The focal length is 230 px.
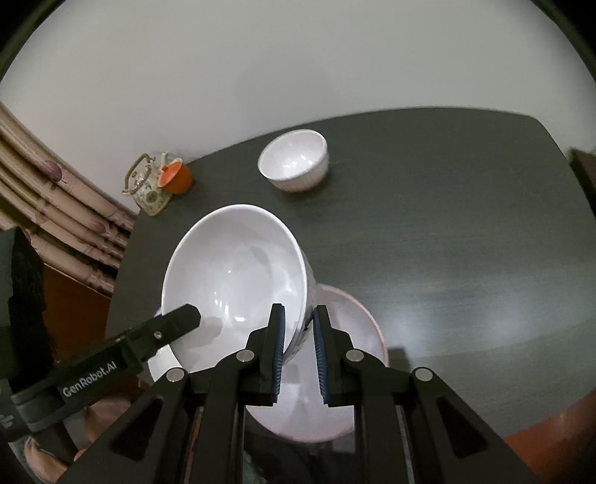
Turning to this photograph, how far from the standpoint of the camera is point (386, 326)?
243 millimetres

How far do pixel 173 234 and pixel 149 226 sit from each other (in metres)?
0.141

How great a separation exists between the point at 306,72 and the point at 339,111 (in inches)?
4.42

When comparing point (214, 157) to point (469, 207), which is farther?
point (214, 157)

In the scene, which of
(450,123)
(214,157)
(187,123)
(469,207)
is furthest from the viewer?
(214,157)

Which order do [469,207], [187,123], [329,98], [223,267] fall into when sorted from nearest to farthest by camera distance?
[223,267] < [469,207] < [329,98] < [187,123]

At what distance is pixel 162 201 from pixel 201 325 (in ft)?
1.637

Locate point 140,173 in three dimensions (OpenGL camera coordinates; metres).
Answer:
(-0.404, 0.195, -0.477)

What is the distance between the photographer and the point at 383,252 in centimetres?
28.2

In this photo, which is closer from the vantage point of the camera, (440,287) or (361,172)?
(440,287)

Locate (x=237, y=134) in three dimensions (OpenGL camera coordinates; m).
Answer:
(-0.142, 0.277, -0.501)

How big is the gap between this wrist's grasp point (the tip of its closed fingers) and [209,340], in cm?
7.2

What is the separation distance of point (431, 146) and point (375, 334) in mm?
327

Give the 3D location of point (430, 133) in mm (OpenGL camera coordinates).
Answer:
(244, 210, -328)

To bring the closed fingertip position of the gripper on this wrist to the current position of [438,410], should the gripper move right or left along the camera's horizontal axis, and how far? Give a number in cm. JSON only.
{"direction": "right", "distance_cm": 4.0}

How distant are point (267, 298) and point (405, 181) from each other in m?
0.272

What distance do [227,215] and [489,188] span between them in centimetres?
36.3

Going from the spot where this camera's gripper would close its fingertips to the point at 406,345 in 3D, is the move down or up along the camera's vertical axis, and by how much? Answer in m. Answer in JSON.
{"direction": "down", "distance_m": 0.075}

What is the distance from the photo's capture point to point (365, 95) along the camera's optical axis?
372 millimetres

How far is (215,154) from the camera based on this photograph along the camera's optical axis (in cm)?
54.3

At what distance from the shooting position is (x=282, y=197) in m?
0.384

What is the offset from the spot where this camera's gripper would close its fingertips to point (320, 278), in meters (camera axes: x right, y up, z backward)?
(0.031, -0.003, -0.172)

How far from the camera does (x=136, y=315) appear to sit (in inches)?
16.52

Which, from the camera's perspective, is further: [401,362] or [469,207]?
[469,207]

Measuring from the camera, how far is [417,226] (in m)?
0.277

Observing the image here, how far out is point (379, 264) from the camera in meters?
0.278

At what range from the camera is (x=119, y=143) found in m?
0.500
